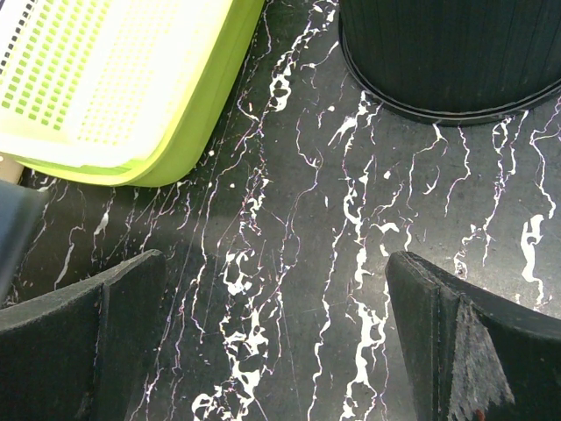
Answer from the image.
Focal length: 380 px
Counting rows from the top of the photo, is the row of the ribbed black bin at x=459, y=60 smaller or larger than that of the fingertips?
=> smaller
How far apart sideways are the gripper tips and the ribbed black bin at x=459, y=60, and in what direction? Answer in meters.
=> right: 0.126m
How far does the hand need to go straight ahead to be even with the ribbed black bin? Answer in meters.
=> about 0.168m
